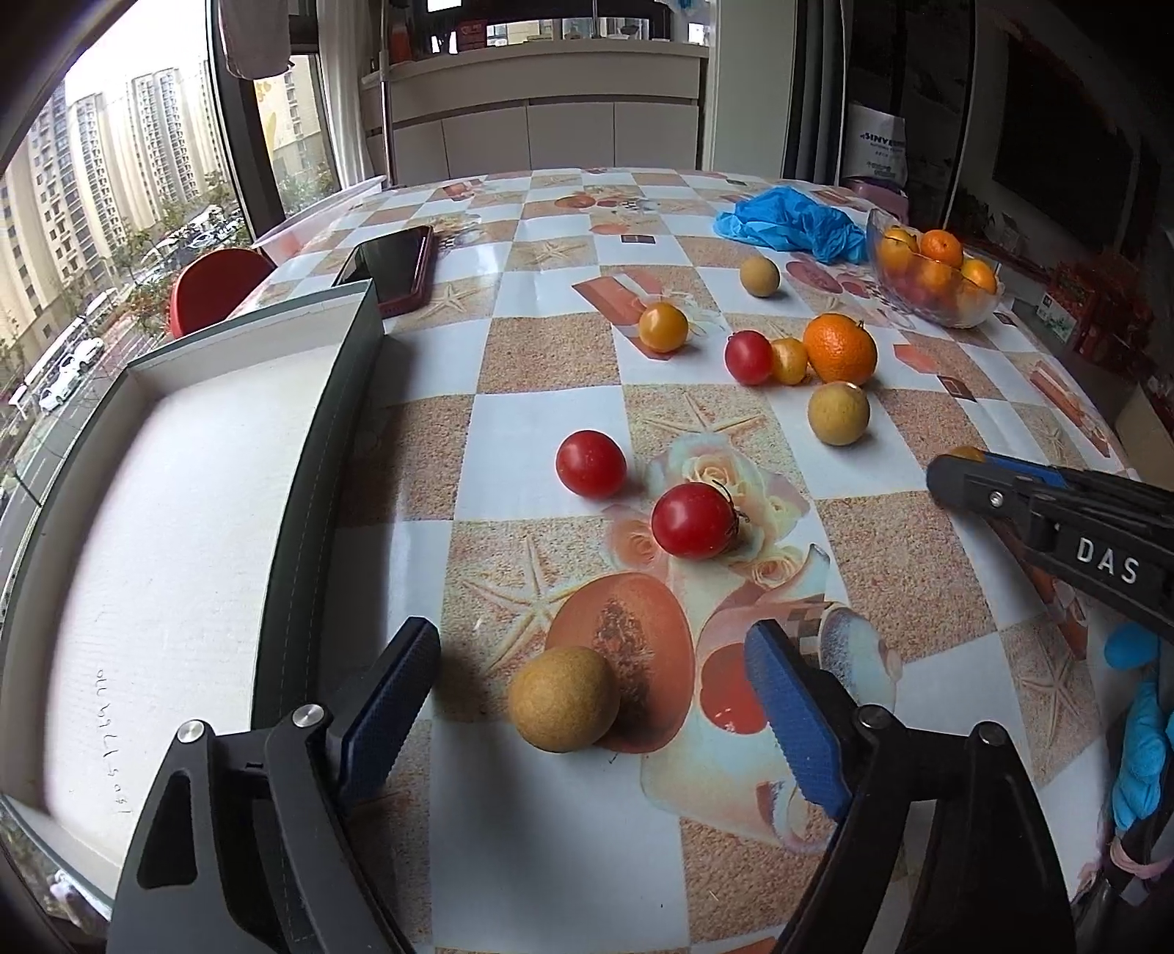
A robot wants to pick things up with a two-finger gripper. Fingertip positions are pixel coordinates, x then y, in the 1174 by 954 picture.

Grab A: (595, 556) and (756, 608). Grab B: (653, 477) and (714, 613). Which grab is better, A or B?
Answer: B

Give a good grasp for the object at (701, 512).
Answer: [[615, 513], [766, 560]]

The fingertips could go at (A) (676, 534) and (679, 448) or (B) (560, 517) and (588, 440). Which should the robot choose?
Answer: B

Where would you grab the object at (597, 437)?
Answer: [[525, 481], [657, 477]]

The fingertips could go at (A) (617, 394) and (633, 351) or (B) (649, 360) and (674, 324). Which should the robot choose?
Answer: B

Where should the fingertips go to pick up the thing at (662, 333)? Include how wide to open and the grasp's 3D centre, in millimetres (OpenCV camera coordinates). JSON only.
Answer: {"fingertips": [[613, 354], [709, 331]], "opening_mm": 54, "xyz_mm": [33, -75, 201]}

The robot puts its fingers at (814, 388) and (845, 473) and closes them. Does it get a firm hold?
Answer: Yes

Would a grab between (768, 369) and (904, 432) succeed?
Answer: No

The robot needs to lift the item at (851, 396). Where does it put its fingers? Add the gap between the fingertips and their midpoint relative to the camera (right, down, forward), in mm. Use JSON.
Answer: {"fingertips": [[774, 439], [883, 418]], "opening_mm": 63, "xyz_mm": [99, -30, 165]}

